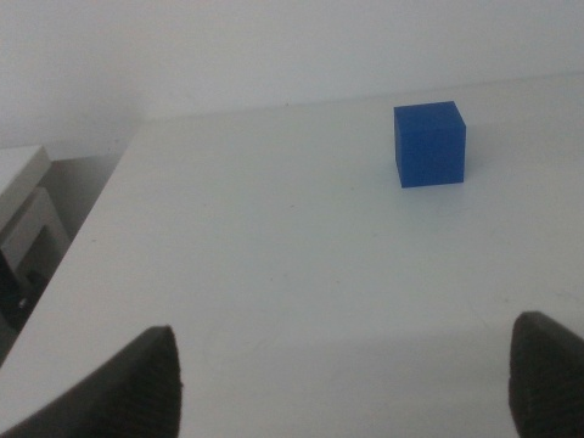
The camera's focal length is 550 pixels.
Looking through the camera, the point at (x=529, y=166) is about 44.3 cm away.
The straight-line distance between the point at (x=284, y=223) and the point at (x=262, y=239) is 2.5 cm.
In the comparison between the point at (x=262, y=239) and the point at (x=264, y=161), the closer to the camera is the point at (x=262, y=239).
Taking depth into account, the point at (x=568, y=195) and the point at (x=264, y=161) are 26.9 cm apart.
Going straight from the point at (x=529, y=166) to the point at (x=27, y=326) covers 39.1 cm.
The photo places the point at (x=284, y=223) at a depth of 43.2 cm.
